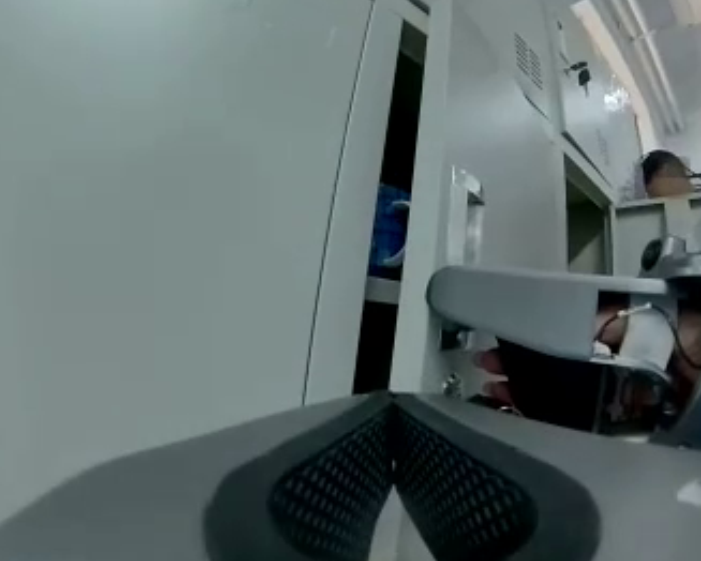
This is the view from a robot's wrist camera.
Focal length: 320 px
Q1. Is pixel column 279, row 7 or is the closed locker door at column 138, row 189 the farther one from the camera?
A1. Pixel column 279, row 7

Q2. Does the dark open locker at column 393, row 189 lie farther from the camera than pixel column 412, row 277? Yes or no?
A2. Yes

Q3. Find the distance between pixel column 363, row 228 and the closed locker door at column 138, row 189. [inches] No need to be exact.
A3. 5 in

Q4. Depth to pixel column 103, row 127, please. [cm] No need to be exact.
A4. 12 cm

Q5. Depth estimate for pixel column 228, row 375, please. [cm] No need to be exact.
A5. 16 cm

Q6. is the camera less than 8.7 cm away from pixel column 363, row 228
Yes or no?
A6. No

